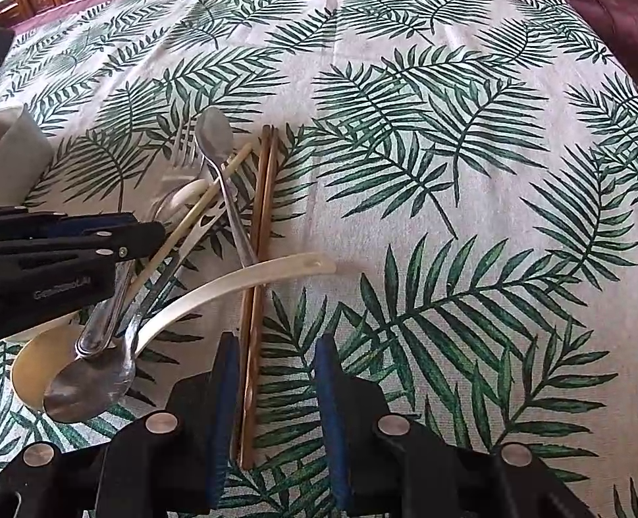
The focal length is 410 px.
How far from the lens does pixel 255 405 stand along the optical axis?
16.7 cm

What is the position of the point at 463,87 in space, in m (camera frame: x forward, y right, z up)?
(0.274, 0.112, 0.127)

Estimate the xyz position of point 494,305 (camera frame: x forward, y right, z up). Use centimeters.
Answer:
(18.2, 8.5, -2.3)

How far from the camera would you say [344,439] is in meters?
0.08

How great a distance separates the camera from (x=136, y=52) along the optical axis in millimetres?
386

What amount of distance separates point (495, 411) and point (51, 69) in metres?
0.60

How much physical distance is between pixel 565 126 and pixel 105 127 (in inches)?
14.59

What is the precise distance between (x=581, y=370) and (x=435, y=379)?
74 mm

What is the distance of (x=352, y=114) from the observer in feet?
0.88

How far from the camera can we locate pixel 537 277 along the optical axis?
0.18 meters

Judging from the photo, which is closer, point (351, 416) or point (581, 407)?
point (351, 416)

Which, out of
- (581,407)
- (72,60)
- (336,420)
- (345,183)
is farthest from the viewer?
(72,60)

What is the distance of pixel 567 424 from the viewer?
0.14 metres

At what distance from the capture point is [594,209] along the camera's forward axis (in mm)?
203

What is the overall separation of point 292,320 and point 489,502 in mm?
134

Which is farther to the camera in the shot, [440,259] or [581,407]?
[440,259]

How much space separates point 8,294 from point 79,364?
0.253 ft

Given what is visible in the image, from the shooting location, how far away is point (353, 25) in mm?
350

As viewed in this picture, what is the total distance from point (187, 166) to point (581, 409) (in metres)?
0.27

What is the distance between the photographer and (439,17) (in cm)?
34.6

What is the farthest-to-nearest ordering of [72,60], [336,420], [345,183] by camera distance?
[72,60] > [345,183] > [336,420]

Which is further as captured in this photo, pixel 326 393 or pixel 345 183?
pixel 345 183

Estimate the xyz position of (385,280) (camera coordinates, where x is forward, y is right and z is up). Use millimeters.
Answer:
(196, 32, -11)
